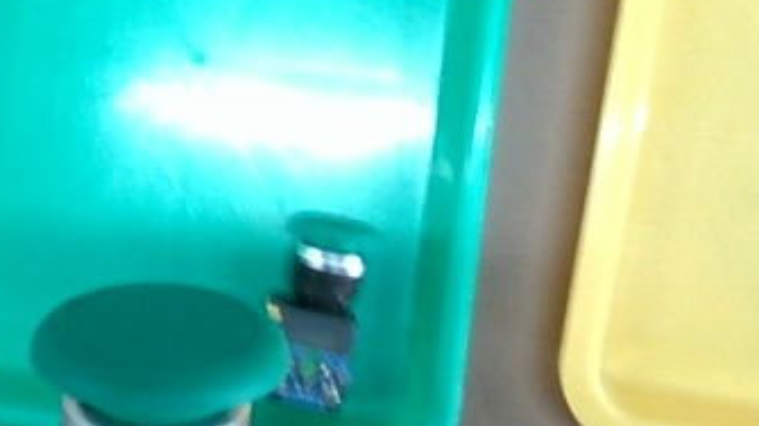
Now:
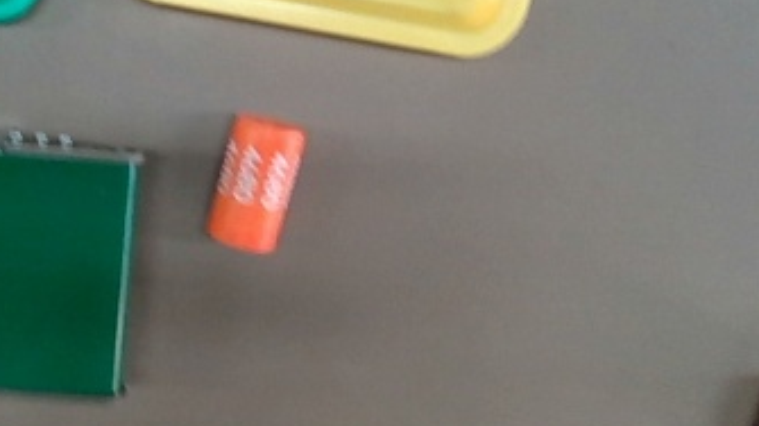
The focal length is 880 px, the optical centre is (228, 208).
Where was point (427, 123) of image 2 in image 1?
out of view
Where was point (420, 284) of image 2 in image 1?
out of view
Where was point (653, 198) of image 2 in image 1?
out of view
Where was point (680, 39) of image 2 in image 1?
out of view
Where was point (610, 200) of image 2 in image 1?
out of view
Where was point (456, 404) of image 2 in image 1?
out of view
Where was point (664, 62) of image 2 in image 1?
out of view
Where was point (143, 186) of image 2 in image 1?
out of view
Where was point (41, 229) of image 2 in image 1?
out of view
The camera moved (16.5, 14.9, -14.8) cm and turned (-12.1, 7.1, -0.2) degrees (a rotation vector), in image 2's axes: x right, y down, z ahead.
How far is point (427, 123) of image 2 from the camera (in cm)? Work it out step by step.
Match in image 1: out of view, so can't triangulate
Depth by eye ≈ 59.2 cm
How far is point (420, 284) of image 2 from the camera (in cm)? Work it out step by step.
Match in image 1: out of view, so can't triangulate
Depth by eye ≈ 61.9 cm
